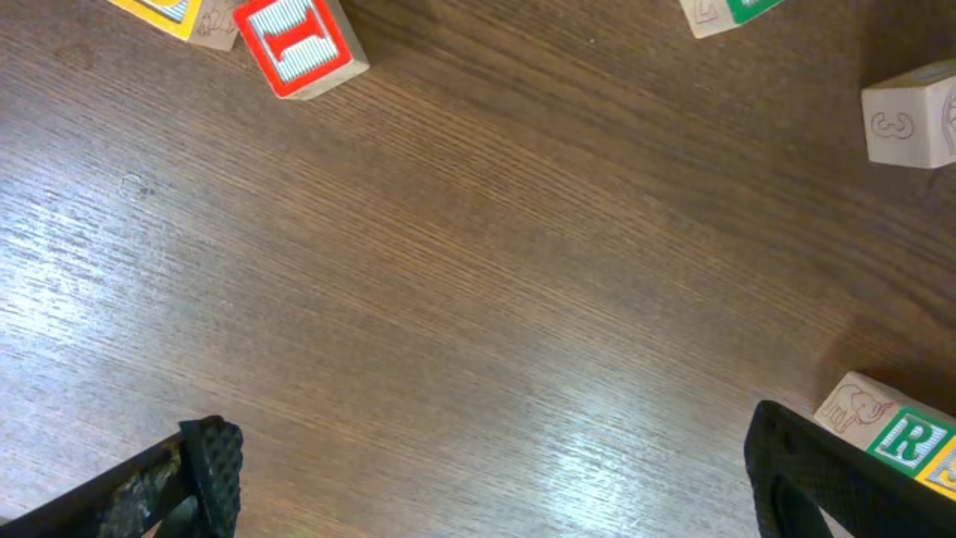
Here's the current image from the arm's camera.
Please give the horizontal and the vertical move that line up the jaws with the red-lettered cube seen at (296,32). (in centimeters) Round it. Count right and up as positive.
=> (-6, +7)
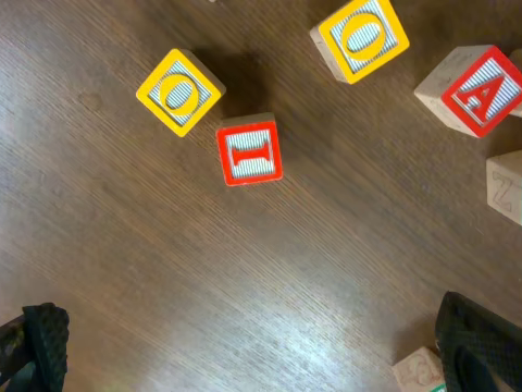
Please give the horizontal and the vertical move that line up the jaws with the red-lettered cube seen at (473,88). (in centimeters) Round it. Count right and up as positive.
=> (+11, +5)
